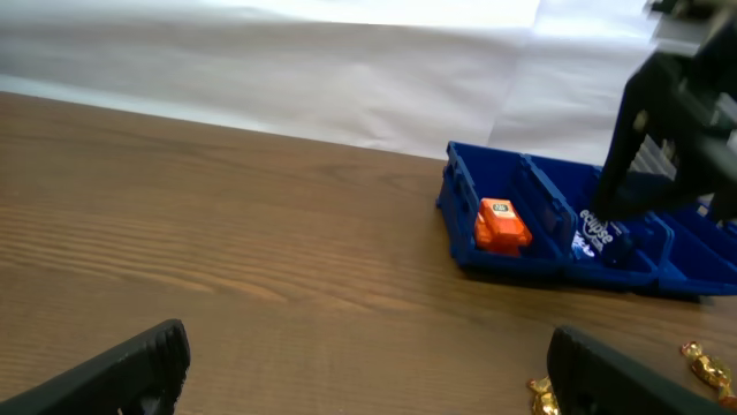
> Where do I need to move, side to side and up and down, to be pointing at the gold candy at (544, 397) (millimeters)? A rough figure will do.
right by 127 millimetres, down by 171 millimetres
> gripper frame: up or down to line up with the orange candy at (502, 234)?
down
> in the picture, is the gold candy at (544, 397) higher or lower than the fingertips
lower
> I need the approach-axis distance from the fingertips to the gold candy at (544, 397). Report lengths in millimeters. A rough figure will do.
about 119 millimetres
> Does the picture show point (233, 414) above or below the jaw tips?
below
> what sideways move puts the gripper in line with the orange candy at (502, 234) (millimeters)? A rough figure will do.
right by 130 millimetres
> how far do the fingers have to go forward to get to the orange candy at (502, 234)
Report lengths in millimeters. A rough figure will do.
about 273 millimetres
